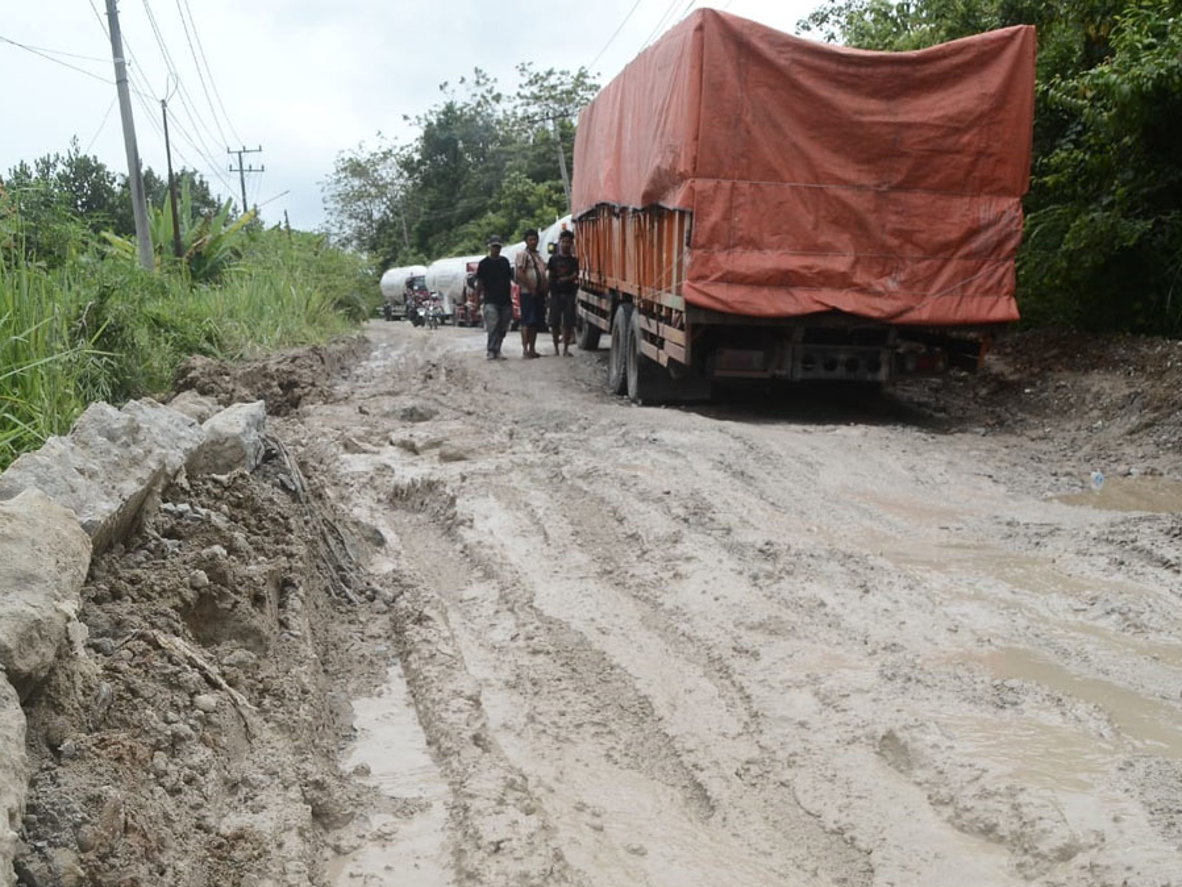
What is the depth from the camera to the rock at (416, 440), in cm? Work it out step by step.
Edges: (389, 437), (443, 441)
Actual size across the line of sight: about 39.0 cm
Apparent size = sqrt((443 - 389)^2 + (441 - 437)^2) = 54 px
Focal length: about 1080 px
Distance = focal length * actual size / apparent size = 1080 * 39.0 / 54 = 780.0 cm
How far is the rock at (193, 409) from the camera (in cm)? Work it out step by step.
Edges: (165, 403), (221, 407)
Actual size across the line of sight: about 30.8 cm
Apparent size = sqrt((221 - 165)^2 + (407 - 403)^2) = 56 px
Distance = focal length * actual size / apparent size = 1080 * 30.8 / 56 = 594.0 cm
